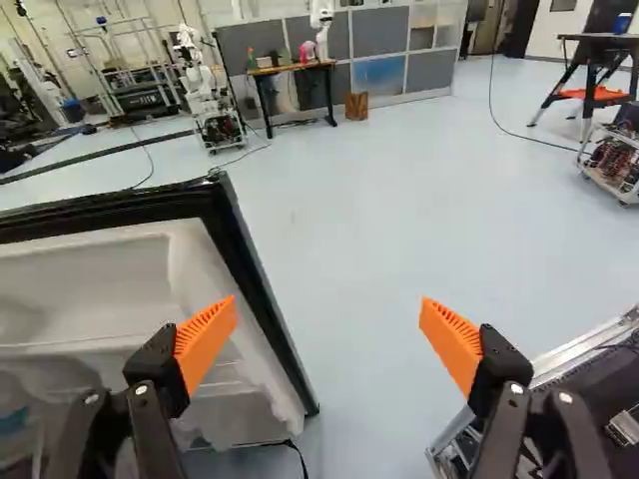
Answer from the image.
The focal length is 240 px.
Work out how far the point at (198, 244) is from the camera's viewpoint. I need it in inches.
Somewhere near 10.4 inches.
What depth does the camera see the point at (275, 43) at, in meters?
I'd estimate 2.883 meters.
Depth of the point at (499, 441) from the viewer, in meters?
Estimated at 0.083 meters.
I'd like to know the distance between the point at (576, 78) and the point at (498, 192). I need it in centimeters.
Approximately 432.4 centimeters.
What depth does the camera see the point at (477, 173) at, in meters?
Maybe 1.890 meters.
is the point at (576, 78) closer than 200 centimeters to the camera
No
